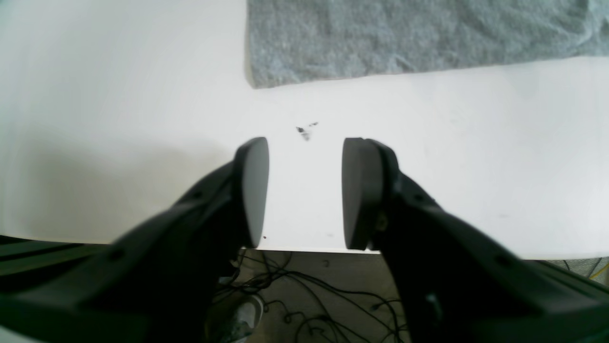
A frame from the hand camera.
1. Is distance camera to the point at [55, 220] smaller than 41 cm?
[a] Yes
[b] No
[a]
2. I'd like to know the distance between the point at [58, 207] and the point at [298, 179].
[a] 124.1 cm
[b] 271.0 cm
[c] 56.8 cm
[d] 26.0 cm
[d]
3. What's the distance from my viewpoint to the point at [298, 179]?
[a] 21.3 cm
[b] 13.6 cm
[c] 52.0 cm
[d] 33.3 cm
[a]
